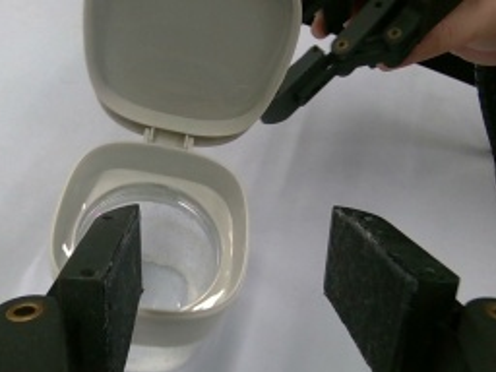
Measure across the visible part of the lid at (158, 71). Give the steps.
True size ≈ 7.5 cm
Opposite edges: (90, 71), (285, 71)
Apparent size = 285 - 90 = 195 px
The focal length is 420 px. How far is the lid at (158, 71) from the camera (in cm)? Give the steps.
Distance = focal length × true size / apparent size = 420 × 7.5 / 195 = 16.2 cm
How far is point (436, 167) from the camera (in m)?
0.35
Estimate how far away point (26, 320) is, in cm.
6.9
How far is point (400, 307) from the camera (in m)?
0.07
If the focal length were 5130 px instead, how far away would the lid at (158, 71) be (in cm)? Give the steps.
Distance = focal length × true size / apparent size = 5130 × 7.5 / 195 = 197.3 cm
